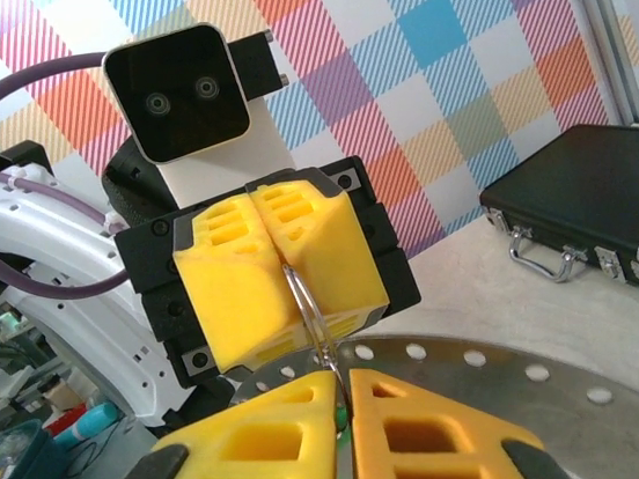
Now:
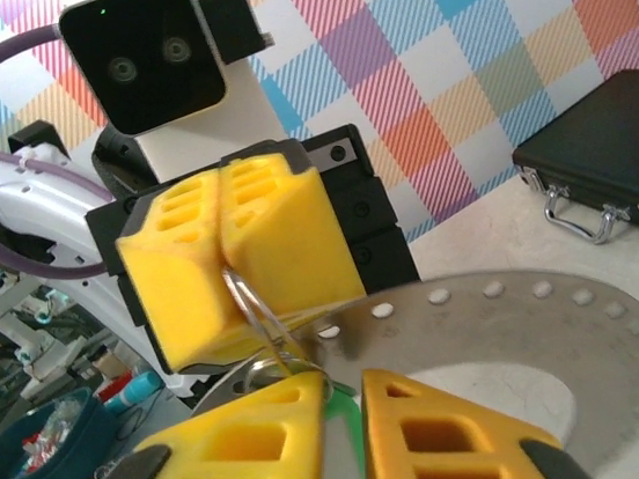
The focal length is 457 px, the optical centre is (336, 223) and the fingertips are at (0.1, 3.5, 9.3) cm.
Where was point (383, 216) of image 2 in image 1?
[386, 238]
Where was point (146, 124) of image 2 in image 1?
[175, 152]
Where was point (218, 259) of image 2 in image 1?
[281, 266]
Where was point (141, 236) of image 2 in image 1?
[196, 250]
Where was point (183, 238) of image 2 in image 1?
[244, 250]
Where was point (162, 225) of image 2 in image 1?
[213, 240]
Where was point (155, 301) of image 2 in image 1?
[210, 306]
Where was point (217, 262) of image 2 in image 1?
[280, 268]
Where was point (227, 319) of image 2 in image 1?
[290, 317]
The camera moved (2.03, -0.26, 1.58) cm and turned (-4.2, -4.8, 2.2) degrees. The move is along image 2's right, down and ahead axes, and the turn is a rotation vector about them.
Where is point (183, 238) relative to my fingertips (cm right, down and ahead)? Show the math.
Match in image 1: (244, 250)
Lens distortion: small
Corrected for the turn = (244, 250) rotated by (4.2, 4.8, -2.2) degrees = (284, 219)
Parallax in x = 284 - 183 = 101 px
Pixels from centre = 284 - 336 = -52 px
Depth = (focal length * move right - pixels from centre * move ahead) / parallax = (457 * 2.03 - (-52) * 1.58) / 101 = (927.71 - (-82.16)) / 101 = 1009.87 / 101 = 10.0 cm
Right of the camera = (x - centre x) * depth / focal length = (183 - 336) * 10.0 / 457 = -3.3 cm
Down from the camera = (y - centre y) * depth / focal length = (238 - 223) * 10.0 / 457 = 0.3 cm
From the fingertips = (right, down, depth) - fingertips = (-3.3, 0.3, 10.0) - (0.1, 3.5, 9.3) = (-3.4, -3.2, 0.7) cm
If I closed now, would that point be between the fingertips? no
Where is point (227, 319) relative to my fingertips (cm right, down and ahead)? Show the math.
Match in image 1: (290, 317)
Lens distortion: small
Corrected for the turn = (290, 317) rotated by (4.2, 4.8, -2.2) degrees = (332, 283)
Parallax in x = 332 - 227 = 105 px
Pixels from centre = 332 - 336 = -4 px
Depth = (focal length * move right - pixels from centre * move ahead) / parallax = (457 * 2.03 - (-4) * 1.58) / 105 = (927.71 - (-6.32)) / 105 = 934.03 / 105 = 8.9 cm
Right of the camera = (x - centre x) * depth / focal length = (227 - 336) * 8.9 / 457 = -2.1 cm
Down from the camera = (y - centre y) * depth / focal length = (319 - 223) * 8.9 / 457 = 1.9 cm
From the fingertips = (right, down, depth) - fingertips = (-2.1, 1.9, 8.9) - (0.1, 3.5, 9.3) = (-2.2, -1.6, -0.4) cm
If I closed now, would that point be between the fingertips? maybe
